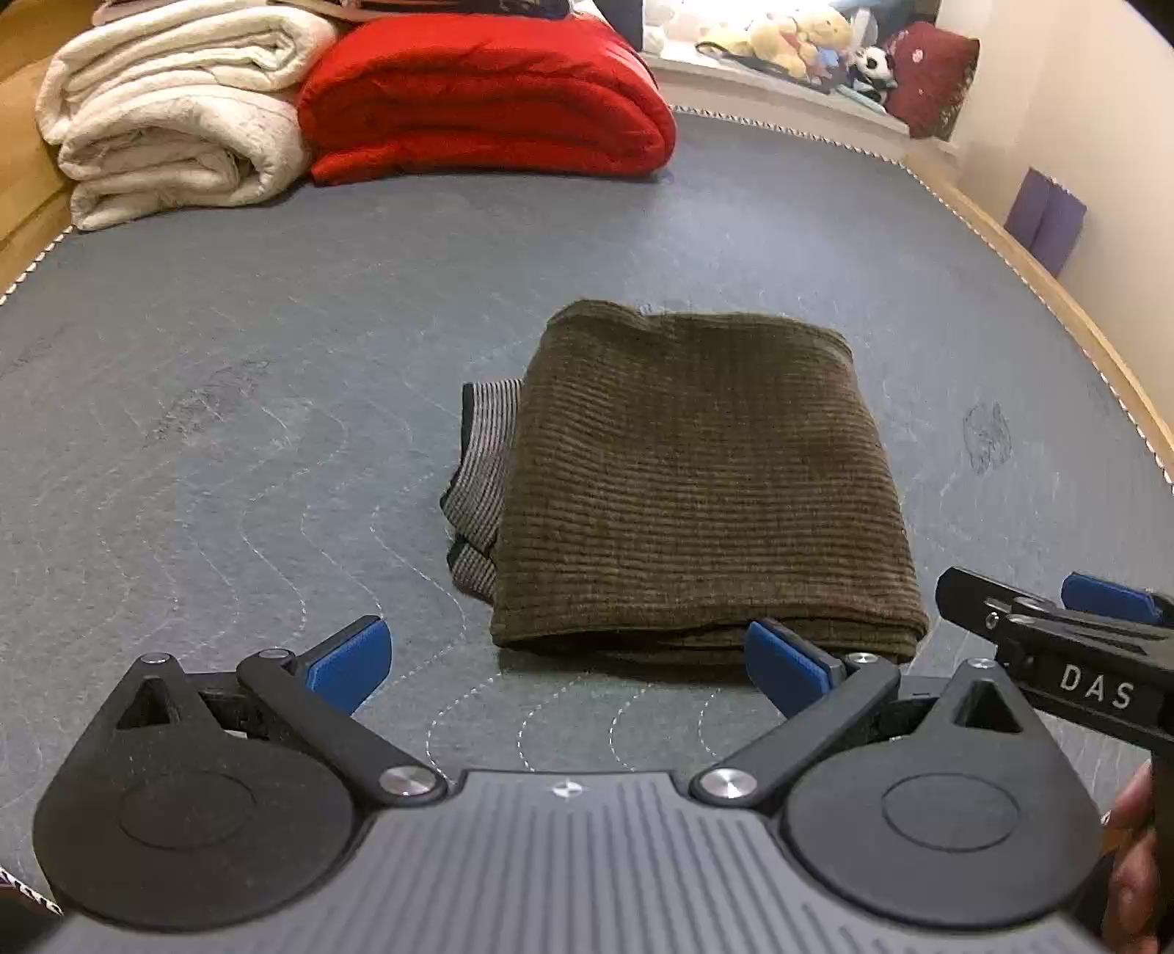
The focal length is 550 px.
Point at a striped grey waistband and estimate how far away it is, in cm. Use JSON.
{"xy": [481, 470], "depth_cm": 30.0}
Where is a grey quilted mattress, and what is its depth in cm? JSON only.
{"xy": [219, 439], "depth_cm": 33.9}
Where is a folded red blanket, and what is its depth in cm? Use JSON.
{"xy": [483, 102], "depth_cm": 63.0}
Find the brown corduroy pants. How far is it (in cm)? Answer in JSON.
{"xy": [698, 478], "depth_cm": 31.7}
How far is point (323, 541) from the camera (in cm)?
29.3
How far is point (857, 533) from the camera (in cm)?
29.5
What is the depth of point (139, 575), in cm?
26.0
